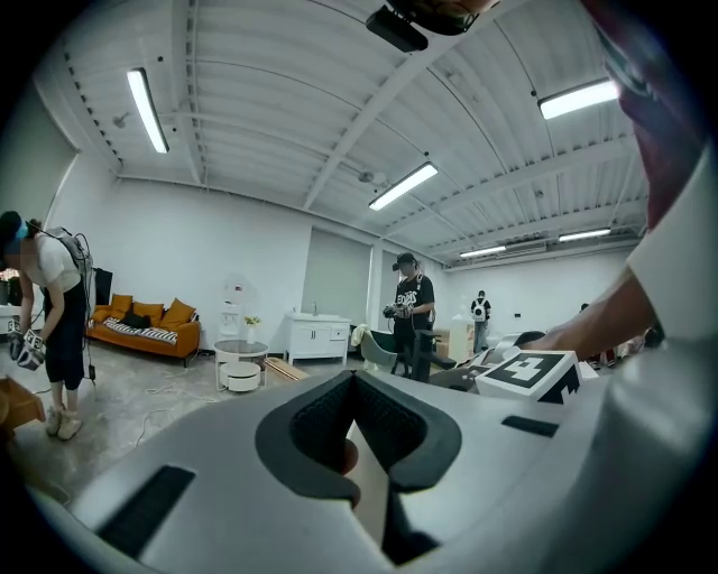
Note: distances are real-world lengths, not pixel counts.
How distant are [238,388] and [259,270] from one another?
1.751 metres

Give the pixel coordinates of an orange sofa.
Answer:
[155,345]

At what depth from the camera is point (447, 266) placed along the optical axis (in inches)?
201.17

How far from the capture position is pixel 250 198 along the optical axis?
241.0 cm

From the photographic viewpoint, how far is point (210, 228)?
2.067 metres

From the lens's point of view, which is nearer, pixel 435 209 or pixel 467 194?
pixel 467 194

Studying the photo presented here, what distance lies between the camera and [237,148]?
1.523 metres

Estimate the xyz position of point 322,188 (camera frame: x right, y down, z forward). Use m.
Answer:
(-0.517, -1.585, 2.468)

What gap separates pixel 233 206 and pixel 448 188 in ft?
11.033

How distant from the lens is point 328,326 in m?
2.565

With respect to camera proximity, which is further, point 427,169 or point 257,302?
point 257,302

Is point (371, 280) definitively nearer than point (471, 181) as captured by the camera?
No

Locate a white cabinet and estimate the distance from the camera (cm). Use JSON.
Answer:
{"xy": [320, 338], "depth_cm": 247.5}

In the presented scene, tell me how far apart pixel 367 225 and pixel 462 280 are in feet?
11.531

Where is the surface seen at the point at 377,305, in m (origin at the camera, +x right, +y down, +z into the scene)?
(0.500, 0.403, 3.683)

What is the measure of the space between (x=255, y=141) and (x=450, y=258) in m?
5.269

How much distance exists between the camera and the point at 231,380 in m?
1.272

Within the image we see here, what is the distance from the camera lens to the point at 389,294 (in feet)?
13.091

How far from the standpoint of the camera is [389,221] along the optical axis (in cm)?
335.5
